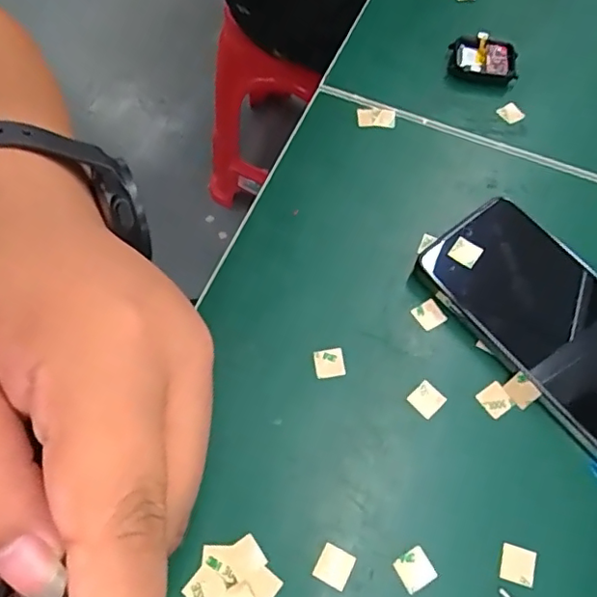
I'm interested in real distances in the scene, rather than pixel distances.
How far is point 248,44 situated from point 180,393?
834 mm

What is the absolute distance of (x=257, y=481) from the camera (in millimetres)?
276

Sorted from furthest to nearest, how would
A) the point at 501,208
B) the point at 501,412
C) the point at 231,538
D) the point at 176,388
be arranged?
the point at 501,208 → the point at 501,412 → the point at 231,538 → the point at 176,388

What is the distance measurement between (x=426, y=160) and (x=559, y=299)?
0.412 feet

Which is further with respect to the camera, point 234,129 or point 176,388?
point 234,129

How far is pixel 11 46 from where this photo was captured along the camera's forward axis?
0.292 meters

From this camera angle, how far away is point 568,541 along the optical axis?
264 millimetres

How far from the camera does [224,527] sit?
10.49 inches

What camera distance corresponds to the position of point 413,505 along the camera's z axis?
0.271m

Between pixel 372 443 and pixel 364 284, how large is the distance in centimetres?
9.1

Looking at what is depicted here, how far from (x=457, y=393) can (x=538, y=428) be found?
0.044 meters

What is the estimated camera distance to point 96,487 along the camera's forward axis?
11.7cm

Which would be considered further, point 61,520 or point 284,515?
point 284,515

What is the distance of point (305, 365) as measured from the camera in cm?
30.5

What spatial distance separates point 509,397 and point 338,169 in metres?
0.174

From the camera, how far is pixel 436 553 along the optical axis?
10.31 inches

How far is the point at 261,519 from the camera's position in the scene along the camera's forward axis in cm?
26.8

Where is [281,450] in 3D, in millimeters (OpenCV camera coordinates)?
(-8, 76, 283)

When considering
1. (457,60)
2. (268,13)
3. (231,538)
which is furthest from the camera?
(268,13)

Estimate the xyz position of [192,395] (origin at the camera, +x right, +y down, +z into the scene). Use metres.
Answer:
(-0.027, 0.025, 0.147)

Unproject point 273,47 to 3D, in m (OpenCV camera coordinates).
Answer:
(-0.034, -0.348, 0.782)

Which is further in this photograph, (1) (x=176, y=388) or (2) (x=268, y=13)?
(2) (x=268, y=13)

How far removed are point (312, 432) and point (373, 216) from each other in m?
0.138
